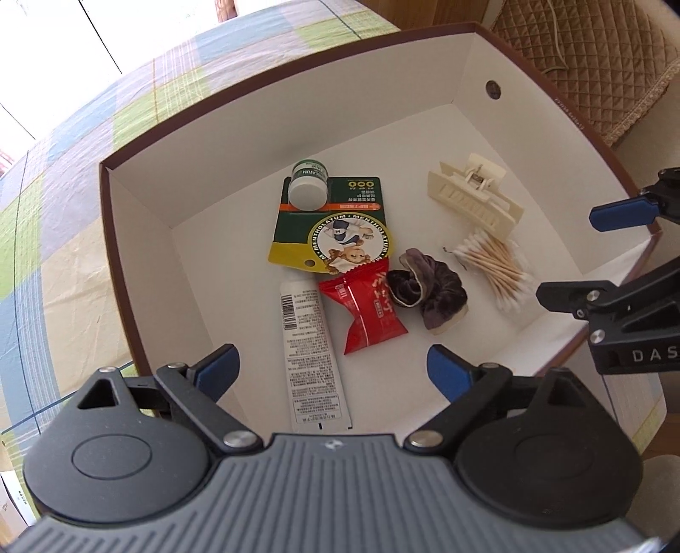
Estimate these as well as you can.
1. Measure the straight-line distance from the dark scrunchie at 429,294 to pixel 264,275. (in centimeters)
13.4
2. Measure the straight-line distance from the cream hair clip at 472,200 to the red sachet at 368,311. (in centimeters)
12.4
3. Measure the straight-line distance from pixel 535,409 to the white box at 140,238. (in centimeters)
23.7
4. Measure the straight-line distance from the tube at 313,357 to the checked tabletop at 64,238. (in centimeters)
33.7
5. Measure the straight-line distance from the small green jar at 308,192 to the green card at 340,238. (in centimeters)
4.6
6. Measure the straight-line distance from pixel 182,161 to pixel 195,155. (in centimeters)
1.2
